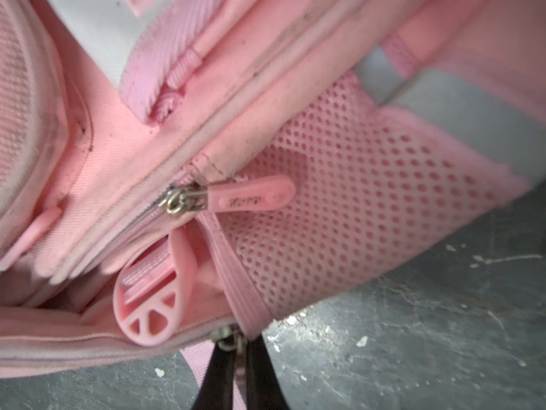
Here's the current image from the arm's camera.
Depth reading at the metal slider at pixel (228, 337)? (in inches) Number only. 3.1
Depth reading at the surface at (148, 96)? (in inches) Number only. 2.5
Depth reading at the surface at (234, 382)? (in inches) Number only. 2.7
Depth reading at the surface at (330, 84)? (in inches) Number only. 2.6
